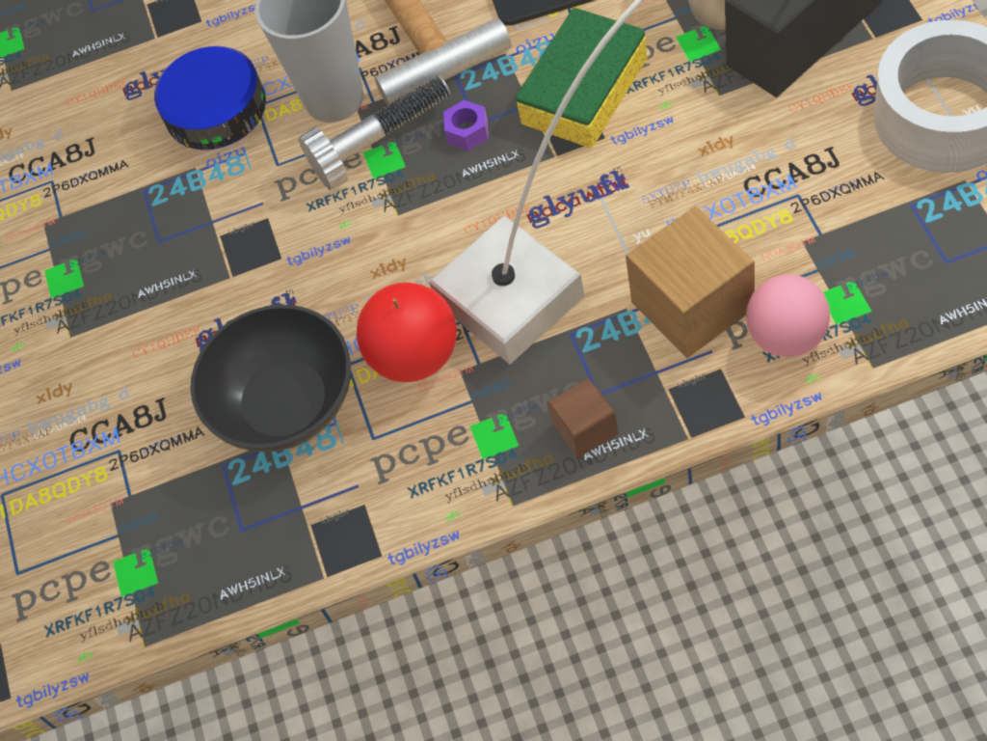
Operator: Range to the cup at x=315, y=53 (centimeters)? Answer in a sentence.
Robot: It's roughly 118.9 cm from the lens.
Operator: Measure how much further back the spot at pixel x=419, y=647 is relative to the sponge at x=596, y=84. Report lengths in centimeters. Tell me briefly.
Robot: 57.0 cm behind.
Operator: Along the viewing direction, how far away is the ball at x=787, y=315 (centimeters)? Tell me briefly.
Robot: Depth: 106.1 cm.
